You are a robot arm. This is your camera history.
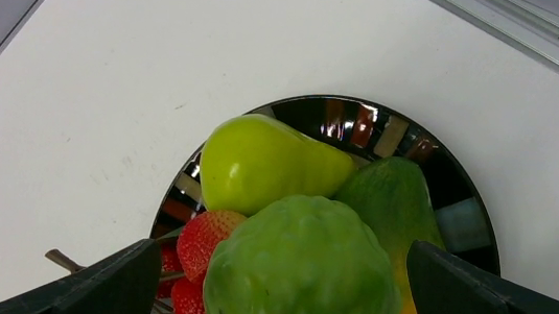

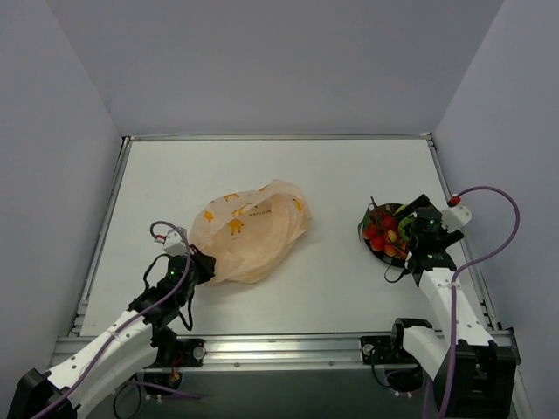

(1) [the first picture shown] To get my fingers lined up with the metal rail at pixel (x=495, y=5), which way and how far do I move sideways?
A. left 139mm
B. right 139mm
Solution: B. right 139mm
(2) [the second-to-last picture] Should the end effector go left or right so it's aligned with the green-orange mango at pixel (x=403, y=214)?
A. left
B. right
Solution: B. right
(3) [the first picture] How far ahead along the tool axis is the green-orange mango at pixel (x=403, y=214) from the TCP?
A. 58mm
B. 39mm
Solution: B. 39mm
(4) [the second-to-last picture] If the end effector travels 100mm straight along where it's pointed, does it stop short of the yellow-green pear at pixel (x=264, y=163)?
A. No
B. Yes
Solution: A. No
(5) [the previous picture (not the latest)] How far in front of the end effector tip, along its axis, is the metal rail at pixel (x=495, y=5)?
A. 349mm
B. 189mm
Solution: B. 189mm
